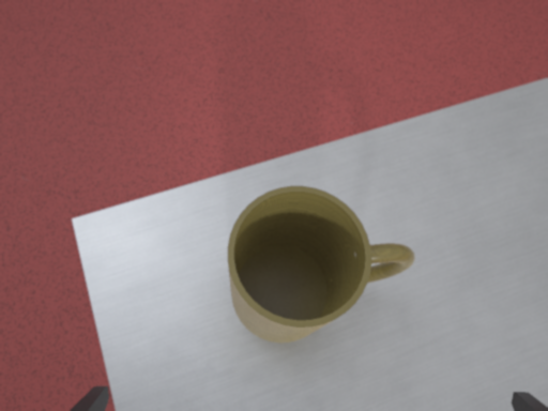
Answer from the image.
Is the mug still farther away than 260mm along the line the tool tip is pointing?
no

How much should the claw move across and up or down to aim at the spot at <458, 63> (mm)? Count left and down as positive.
(-147, -82)

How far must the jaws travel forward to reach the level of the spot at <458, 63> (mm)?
311

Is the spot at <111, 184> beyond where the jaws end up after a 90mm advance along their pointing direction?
yes

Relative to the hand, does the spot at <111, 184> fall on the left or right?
left

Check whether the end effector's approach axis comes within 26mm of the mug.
no

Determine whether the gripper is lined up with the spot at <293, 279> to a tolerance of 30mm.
no

